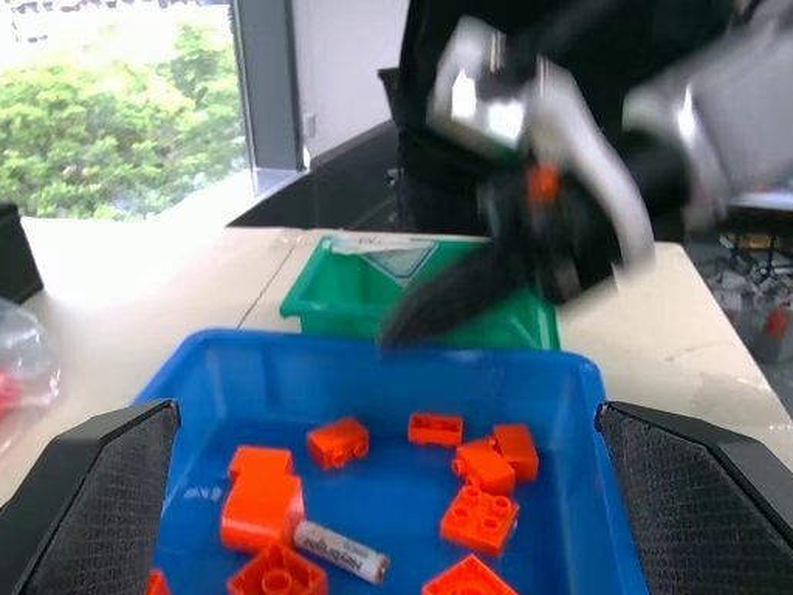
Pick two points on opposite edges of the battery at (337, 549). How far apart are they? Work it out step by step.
Actual span: about 4.7 cm
Endpoints: (296, 530), (385, 572)
Span in the image = sqrt((385 - 296)^2 + (572 - 530)^2) = 98 px
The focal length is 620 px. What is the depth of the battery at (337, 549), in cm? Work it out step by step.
Distance from the camera = focal length * actual span / span in the image = 620 * 4.7 / 98 = 29.7 cm
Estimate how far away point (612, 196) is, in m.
0.218
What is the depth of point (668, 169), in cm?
22.3
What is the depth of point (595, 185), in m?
0.220
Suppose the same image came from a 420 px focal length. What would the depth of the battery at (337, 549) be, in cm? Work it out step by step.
Distance from the camera = focal length * actual span / span in the image = 420 * 4.7 / 98 = 20.1 cm
